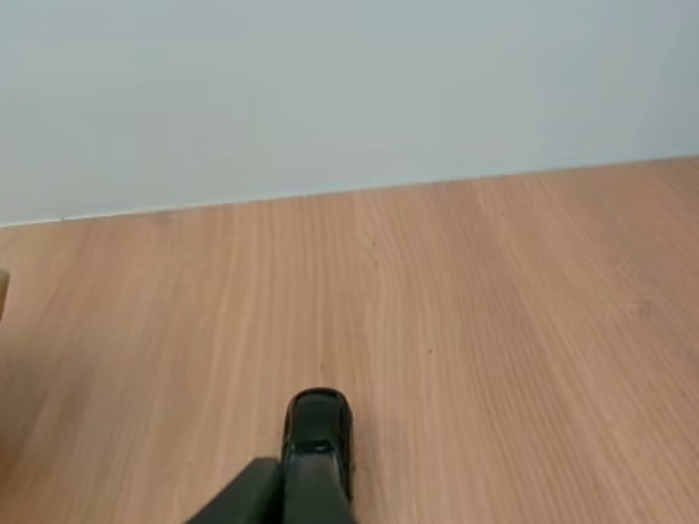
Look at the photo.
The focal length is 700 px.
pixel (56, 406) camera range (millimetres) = 328
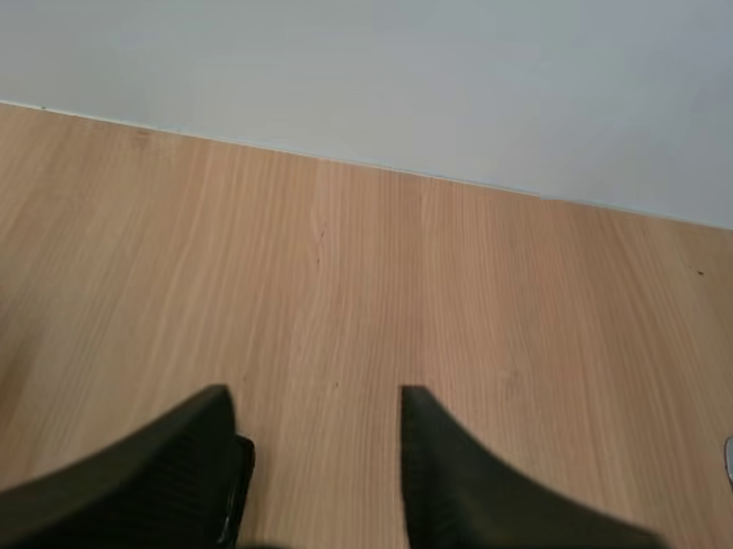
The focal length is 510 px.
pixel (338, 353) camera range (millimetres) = 311
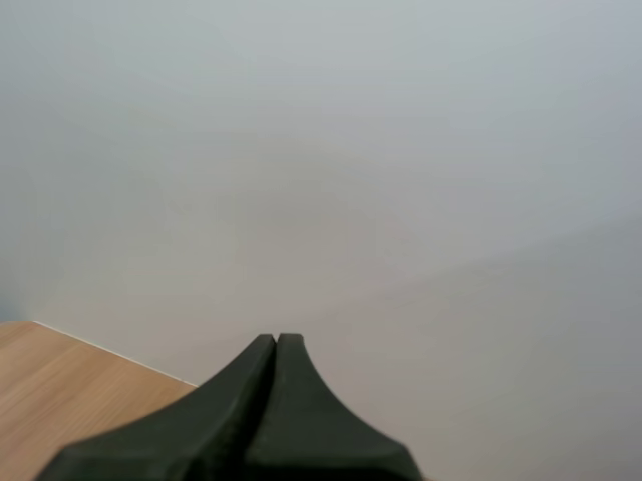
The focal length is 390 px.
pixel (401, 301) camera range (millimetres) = 440
